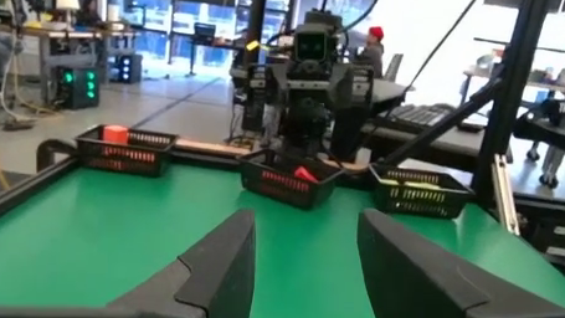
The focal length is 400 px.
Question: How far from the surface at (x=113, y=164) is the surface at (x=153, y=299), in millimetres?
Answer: 636 mm

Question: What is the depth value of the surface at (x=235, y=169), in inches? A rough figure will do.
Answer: 30 in

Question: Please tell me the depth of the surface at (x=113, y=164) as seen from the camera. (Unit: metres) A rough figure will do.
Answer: 0.64 m

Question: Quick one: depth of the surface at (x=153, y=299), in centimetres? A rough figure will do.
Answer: 6 cm

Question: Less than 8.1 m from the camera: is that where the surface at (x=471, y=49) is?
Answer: Yes

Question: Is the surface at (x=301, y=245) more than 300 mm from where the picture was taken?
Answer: Yes

